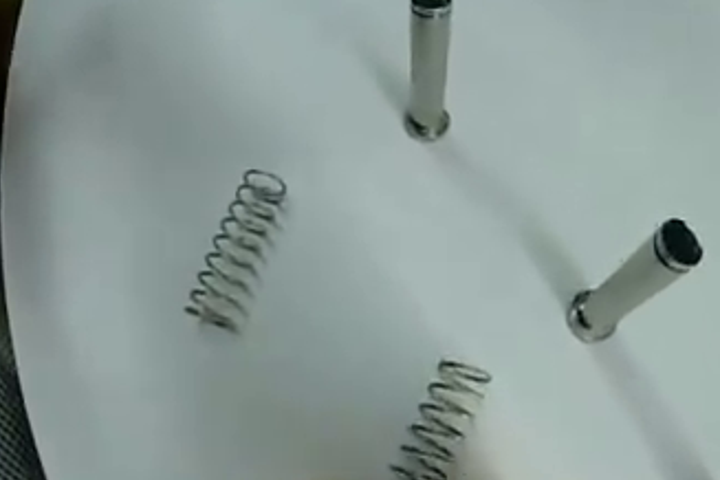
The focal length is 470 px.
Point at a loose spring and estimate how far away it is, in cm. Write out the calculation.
Location: (437, 426)
Opposite edges: (406, 439), (456, 463)
Size in pixels = √((456 − 406)² + (463 − 439)²) = 55 px
True size ≈ 1.6 cm
Distance = focal length × true size / size in pixels = 470 × 1.6 / 55 = 13.7 cm
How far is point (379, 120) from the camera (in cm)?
16.7
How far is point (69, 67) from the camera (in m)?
0.195
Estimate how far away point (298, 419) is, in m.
0.131
